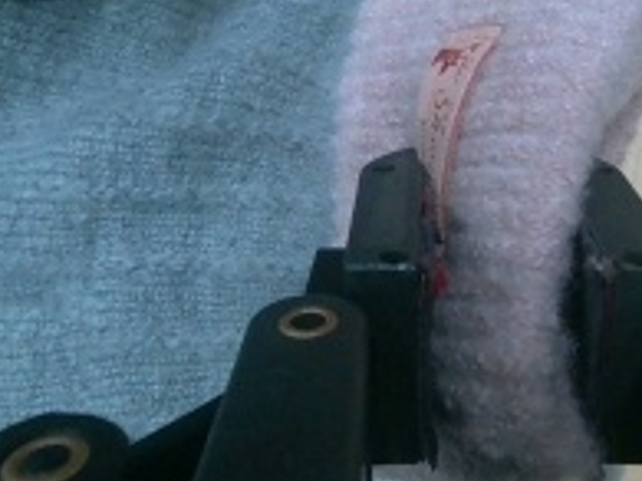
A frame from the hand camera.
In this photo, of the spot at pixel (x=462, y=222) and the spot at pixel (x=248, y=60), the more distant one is the spot at pixel (x=248, y=60).
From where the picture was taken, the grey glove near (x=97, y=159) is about 0.111 m away.
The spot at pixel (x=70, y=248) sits 0.112 m from the camera.
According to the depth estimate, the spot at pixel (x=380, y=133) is 0.105 m from the camera.
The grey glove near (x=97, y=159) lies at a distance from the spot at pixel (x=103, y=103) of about 0.010 m.
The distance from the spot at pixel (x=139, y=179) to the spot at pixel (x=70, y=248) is 0.014 m.
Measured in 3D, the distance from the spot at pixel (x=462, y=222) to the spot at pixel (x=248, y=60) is 0.051 m.
